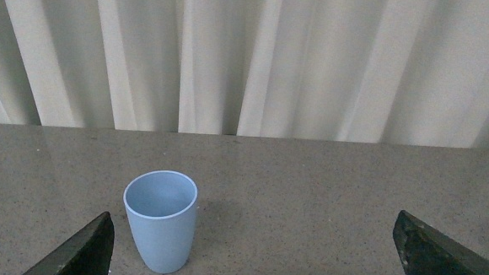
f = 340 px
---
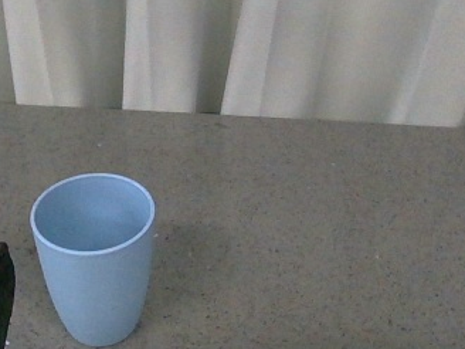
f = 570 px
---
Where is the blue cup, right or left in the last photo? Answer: Left.
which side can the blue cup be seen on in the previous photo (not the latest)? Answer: Left.
